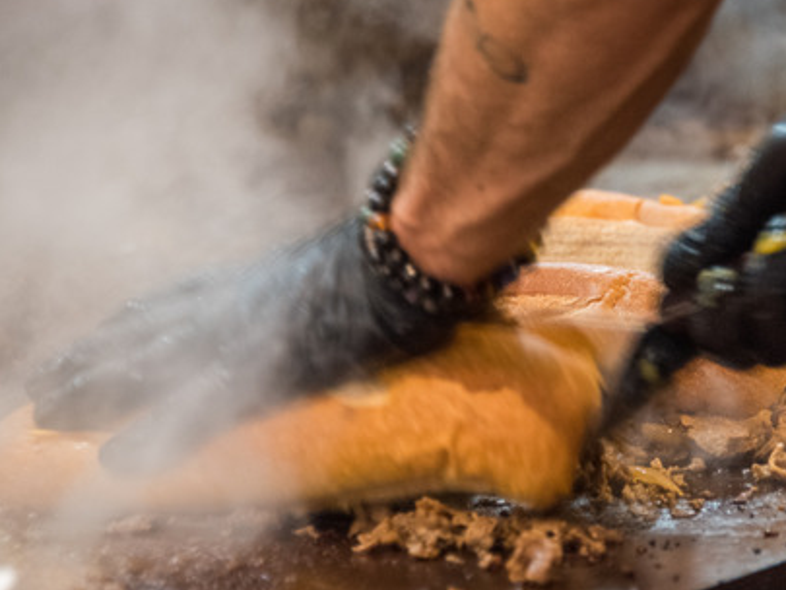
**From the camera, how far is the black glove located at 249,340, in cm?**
73.8

